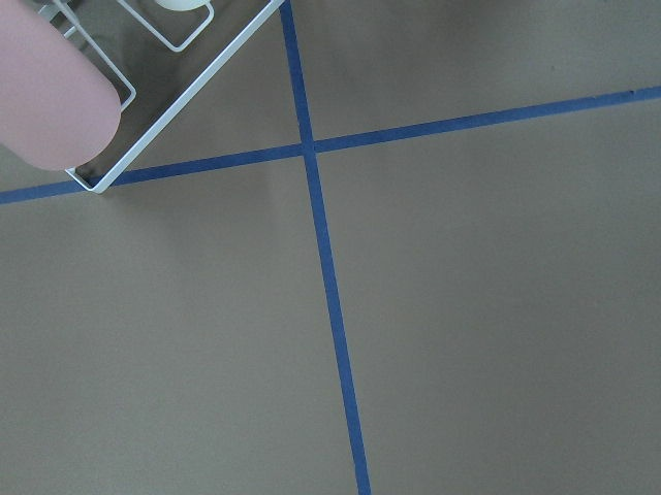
pixel 116,319 depth from viewpoint:
38.8 cm
pixel 428,472–pixel 82,143 distance:
35.0 cm
depth at pixel 82,143:
31.2 cm
depth of pixel 428,472:
38.2 cm
